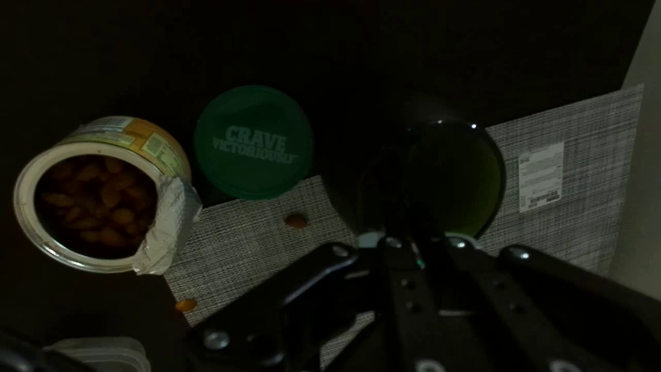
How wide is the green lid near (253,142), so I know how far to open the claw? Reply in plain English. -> The breadth of the green lid near (253,142) is about 8.5 centimeters.
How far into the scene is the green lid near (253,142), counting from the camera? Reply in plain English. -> From the lens, the green lid near (253,142) is about 27.6 centimeters away.
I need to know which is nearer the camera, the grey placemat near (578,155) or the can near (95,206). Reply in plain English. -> Comparing the grey placemat near (578,155) with the can near (95,206), the nearer to the camera is the can.
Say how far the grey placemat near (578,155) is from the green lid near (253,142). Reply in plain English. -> Between the grey placemat near (578,155) and the green lid near (253,142), the distance is 29.3 centimeters.
